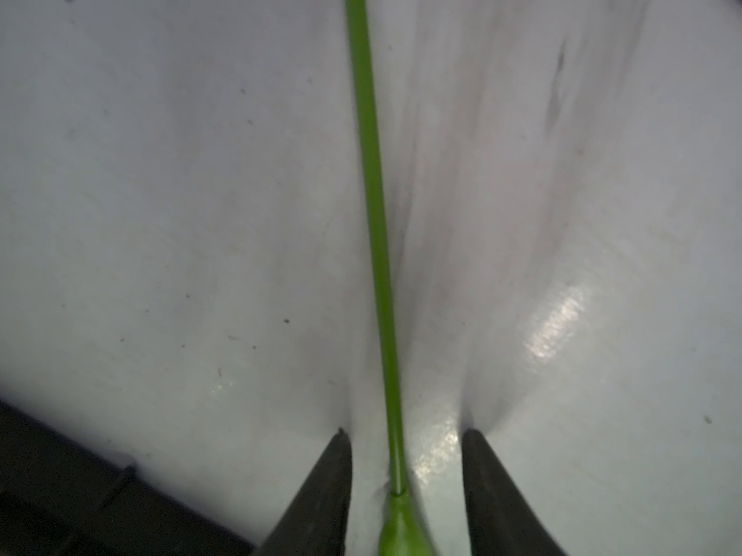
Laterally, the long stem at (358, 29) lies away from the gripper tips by 1 cm to the left.
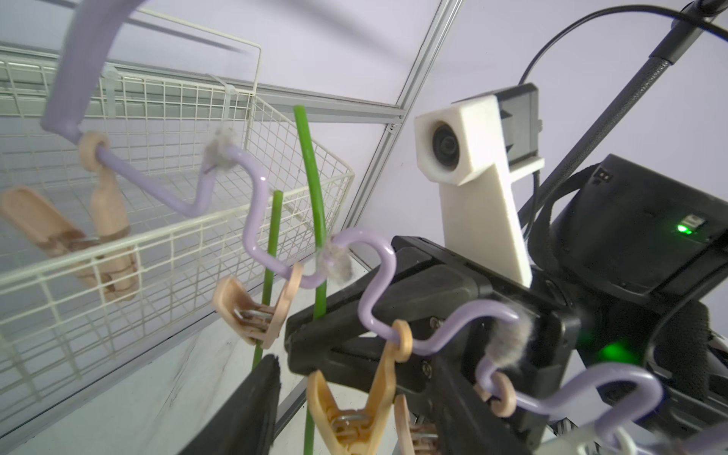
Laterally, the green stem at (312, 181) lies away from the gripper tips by 2 cm to the left.
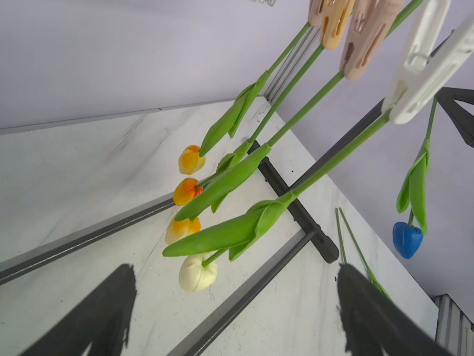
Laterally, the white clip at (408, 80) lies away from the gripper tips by 9 cm to the right.
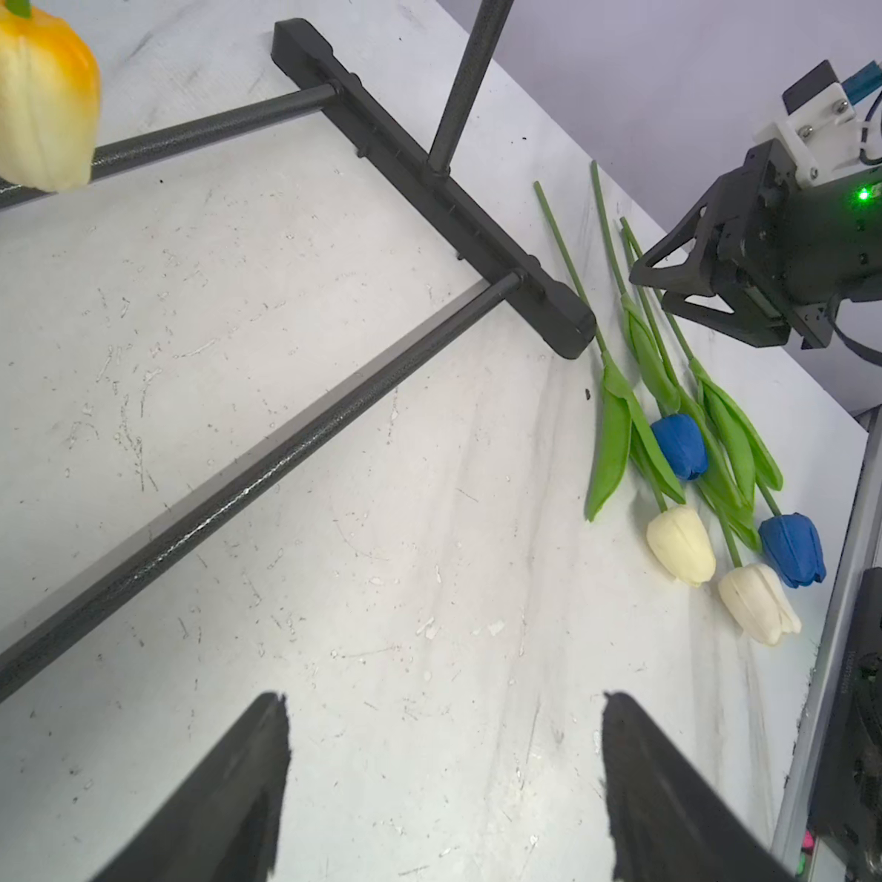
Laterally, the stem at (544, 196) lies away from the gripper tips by 8 cm to the right.
